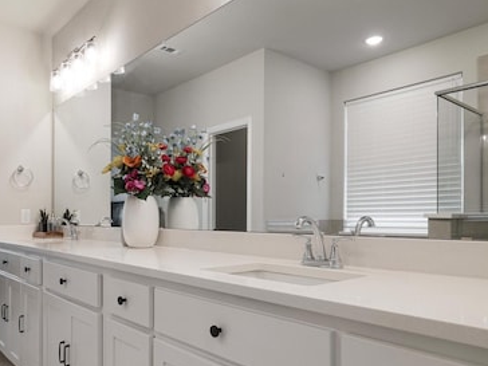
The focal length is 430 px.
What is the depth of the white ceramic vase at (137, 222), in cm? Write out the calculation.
Edge pixels: (137, 197), (137, 248)
Real span ≈ 26.1 cm
Span in the image = 248 - 197 = 51 px
Depth = focal length · real span / span in the image = 430 · 26.1 / 51 = 220.1 cm
